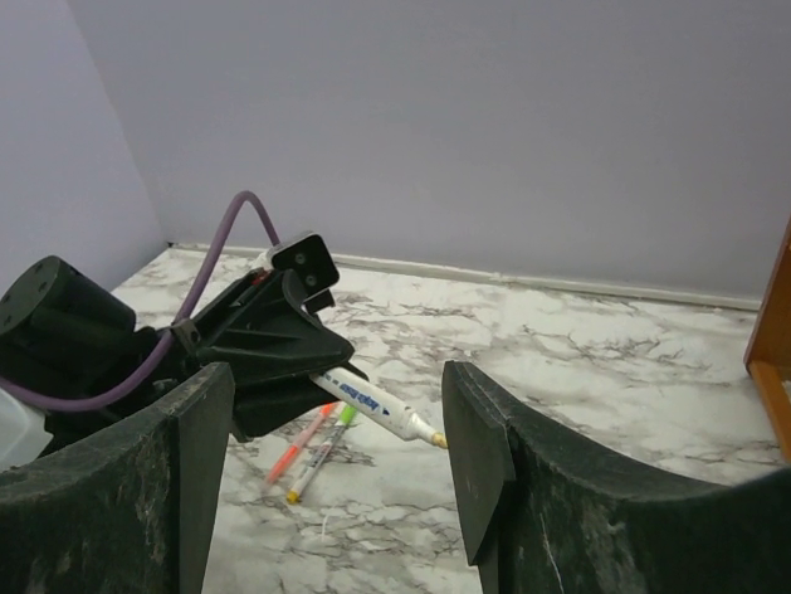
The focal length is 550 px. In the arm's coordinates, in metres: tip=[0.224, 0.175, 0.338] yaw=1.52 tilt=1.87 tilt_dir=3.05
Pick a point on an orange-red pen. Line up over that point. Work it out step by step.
Orange-red pen: at (302, 443)
Where the gripper would land: below the picture
Gap right in the picture ≈ -0.099 m
Gap up in the picture ≈ 0.276 m
Picture right, in the arm's axes = (cos(yaw), sin(yaw)) = (cos(1.52), sin(1.52)) = (0.051, 0.999)
Picture up, in the arm's axes = (-sin(yaw), cos(yaw)) = (-0.999, 0.051)
Move = gap right × picture right + gap up × picture up = -0.099 × (0.051, 0.999) + 0.276 × (-0.999, 0.051) = (-0.281, -0.085) m
Target = tip + move = (0.224, 0.175) + (-0.281, -0.085) = (-0.057, 0.090) m
Distance to move = √((-0.281)² + (-0.085)²) = 0.294 m
Lined up to begin with (within 0.02 m)? 0.294 ≥ 0.02, so no
